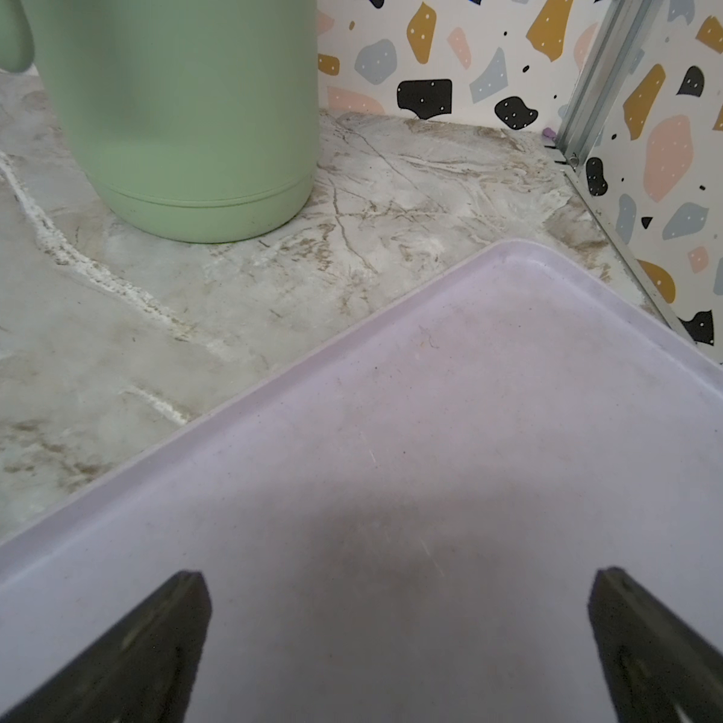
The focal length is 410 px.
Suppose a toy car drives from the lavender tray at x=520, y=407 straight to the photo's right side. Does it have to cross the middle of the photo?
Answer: no
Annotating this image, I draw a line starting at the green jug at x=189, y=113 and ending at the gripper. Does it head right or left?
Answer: right
